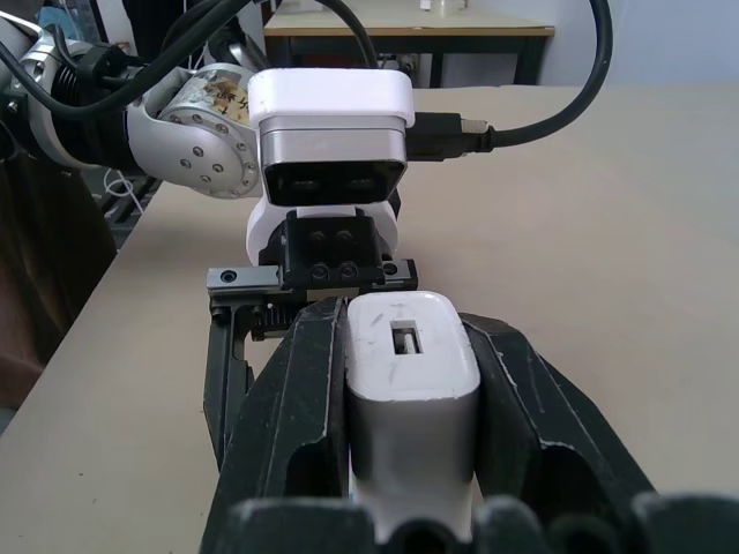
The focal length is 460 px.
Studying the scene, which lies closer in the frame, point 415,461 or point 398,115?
point 415,461

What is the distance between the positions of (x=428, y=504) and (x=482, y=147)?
119 millimetres

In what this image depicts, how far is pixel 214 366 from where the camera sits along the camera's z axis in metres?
0.15

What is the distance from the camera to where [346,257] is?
0.17m

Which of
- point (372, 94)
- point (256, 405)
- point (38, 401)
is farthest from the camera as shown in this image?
point (38, 401)

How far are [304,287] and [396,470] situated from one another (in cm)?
9.4

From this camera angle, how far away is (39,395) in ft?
0.66

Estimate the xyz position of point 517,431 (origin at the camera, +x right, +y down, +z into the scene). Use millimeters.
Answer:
(21, 21, 62)

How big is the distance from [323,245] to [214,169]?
108mm

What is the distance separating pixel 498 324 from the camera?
8.3 cm

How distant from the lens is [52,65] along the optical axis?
228mm

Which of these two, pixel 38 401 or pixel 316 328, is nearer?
pixel 316 328

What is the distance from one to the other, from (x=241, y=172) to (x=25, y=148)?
12.4 cm

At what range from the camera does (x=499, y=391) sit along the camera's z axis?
6.8 cm

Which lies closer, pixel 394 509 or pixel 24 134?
pixel 394 509

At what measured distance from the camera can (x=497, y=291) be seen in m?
0.26

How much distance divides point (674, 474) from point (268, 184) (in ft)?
0.61

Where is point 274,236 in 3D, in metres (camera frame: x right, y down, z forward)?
(-0.037, -0.017, 0.191)

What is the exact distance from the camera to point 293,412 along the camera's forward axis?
0.06 metres

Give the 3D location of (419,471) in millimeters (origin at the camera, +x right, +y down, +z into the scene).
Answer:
(9, 32, 76)

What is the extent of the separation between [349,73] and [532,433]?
0.10 metres

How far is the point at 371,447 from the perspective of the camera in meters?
0.07

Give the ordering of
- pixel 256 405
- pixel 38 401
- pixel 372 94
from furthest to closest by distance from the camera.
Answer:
pixel 38 401 → pixel 372 94 → pixel 256 405
